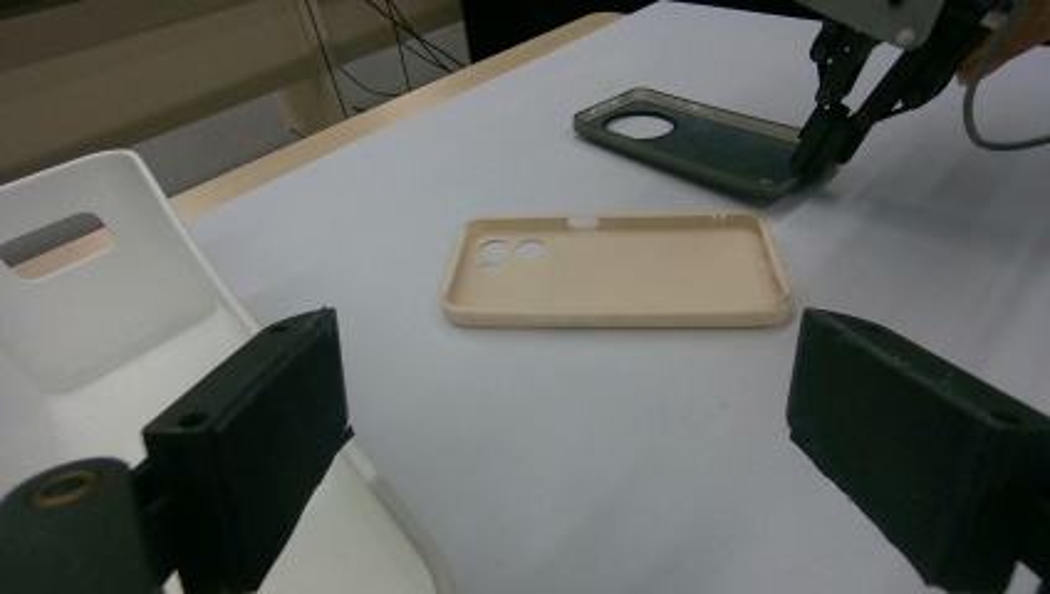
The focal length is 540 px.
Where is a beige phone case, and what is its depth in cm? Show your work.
Position in the image: (620, 268)
Endpoints: (451, 271), (783, 271)
Size in the image = 783 - 451 = 332 px
Physical size ≈ 17.2 cm
Distance = focal length · physical size / size in the image = 540 · 17.2 / 332 = 28.0 cm
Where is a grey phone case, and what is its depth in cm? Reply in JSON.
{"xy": [707, 139], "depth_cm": 37.5}
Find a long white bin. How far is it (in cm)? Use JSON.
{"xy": [85, 271], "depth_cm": 24.6}
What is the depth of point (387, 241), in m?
0.334
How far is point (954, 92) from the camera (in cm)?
40.0
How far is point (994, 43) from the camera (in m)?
0.225
